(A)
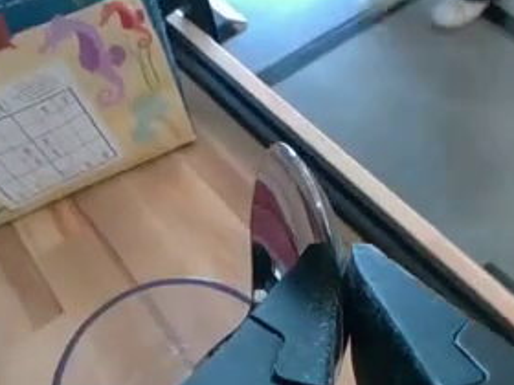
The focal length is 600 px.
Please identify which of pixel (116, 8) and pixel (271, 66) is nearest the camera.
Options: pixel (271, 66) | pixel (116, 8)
pixel (116, 8)
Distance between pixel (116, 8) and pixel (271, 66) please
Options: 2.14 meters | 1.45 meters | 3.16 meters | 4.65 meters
1.45 meters
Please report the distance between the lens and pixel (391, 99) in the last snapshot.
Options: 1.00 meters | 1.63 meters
1.63 meters
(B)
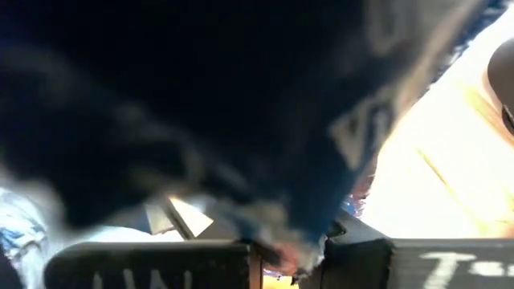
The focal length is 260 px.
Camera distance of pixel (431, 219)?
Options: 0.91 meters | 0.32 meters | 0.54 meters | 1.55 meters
0.32 meters
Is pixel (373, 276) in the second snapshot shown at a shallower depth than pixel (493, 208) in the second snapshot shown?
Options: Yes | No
Yes
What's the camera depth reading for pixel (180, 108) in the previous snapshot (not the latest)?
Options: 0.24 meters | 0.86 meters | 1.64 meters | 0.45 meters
0.45 meters
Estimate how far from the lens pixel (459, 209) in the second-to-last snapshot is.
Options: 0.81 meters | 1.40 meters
1.40 meters
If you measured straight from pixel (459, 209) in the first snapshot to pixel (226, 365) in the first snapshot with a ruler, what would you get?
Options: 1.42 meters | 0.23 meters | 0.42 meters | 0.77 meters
1.42 meters
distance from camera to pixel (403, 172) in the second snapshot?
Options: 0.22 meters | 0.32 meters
0.32 meters
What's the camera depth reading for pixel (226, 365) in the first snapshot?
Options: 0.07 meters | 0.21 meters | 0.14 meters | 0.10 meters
0.07 meters
